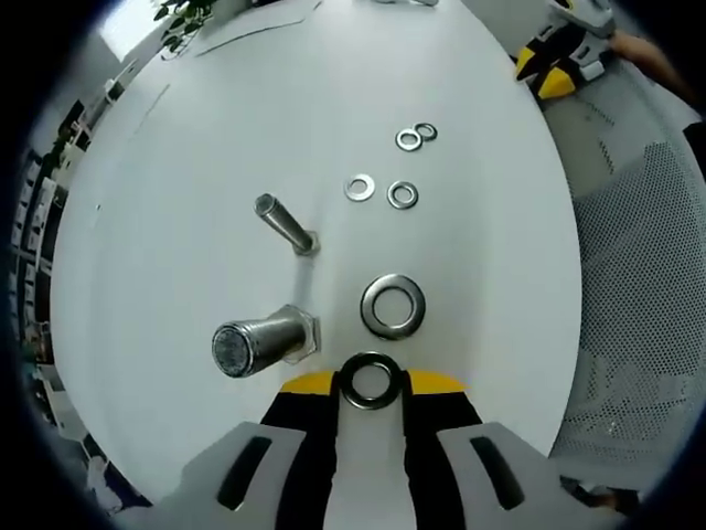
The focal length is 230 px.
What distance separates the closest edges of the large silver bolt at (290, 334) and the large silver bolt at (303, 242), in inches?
1.2
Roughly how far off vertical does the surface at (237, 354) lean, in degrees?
85
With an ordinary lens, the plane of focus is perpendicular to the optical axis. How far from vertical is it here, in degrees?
79
